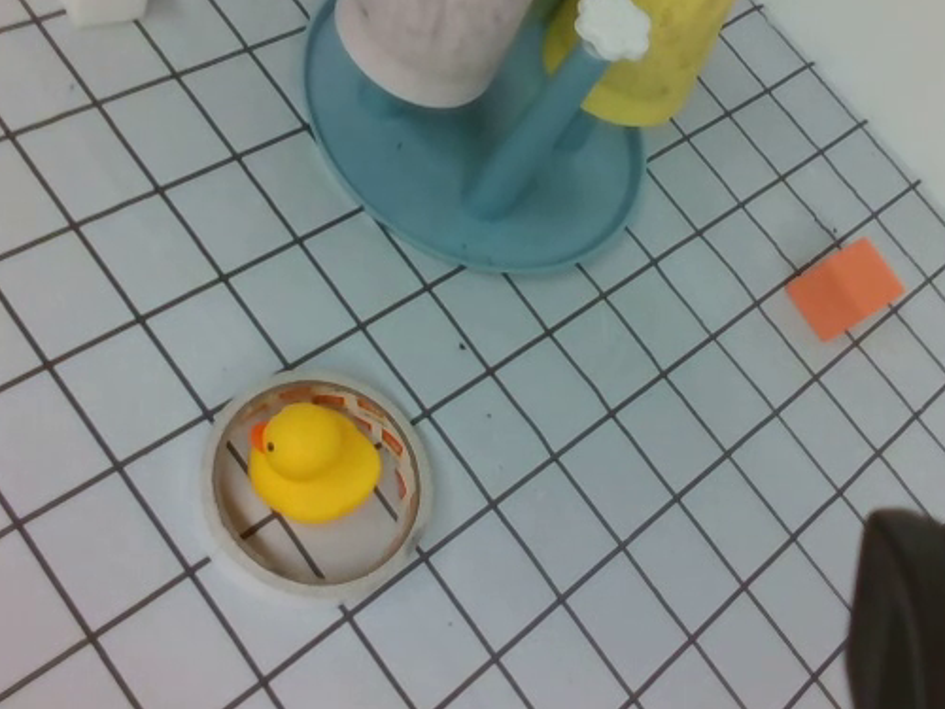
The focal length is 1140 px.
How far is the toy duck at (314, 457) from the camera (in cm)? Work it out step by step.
Physical size ≈ 4.5 cm
Endpoints: (268, 503), (351, 421)
Apparent size = √((351 - 268)² + (503 - 421)²) = 117 px
Depth = focal length · physical size / apparent size = 1140 · 4.5 / 117 = 43.8 cm
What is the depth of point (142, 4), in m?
0.53
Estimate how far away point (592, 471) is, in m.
0.52
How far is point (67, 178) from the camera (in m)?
0.48
